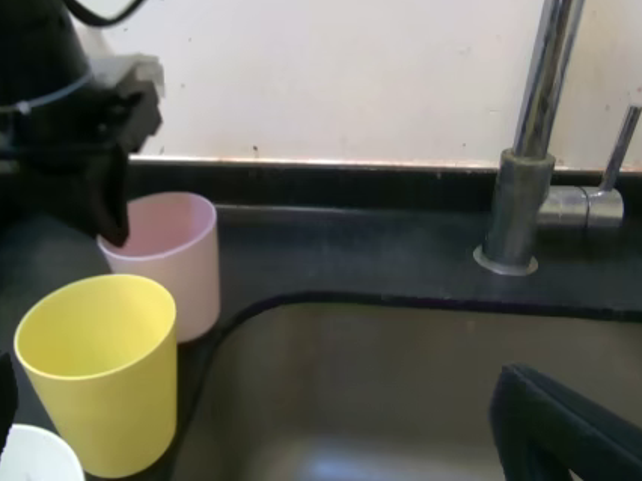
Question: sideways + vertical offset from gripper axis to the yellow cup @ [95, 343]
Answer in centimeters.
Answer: left: 9.2 cm; down: 11.3 cm

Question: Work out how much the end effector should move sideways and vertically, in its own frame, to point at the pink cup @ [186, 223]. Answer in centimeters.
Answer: left: 5.6 cm; down: 9.6 cm

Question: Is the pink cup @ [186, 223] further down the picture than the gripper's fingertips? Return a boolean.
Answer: false

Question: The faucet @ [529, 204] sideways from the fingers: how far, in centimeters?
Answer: right: 20.5 cm

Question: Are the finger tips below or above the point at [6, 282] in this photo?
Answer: below

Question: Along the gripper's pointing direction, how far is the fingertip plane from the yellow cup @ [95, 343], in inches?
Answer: about 5.2 in

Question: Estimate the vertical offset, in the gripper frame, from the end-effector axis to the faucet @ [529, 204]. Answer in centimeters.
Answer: down: 9.8 cm

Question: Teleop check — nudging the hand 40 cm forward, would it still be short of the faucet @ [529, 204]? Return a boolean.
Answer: false

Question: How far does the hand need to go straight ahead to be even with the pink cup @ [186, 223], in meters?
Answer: about 0.236 m

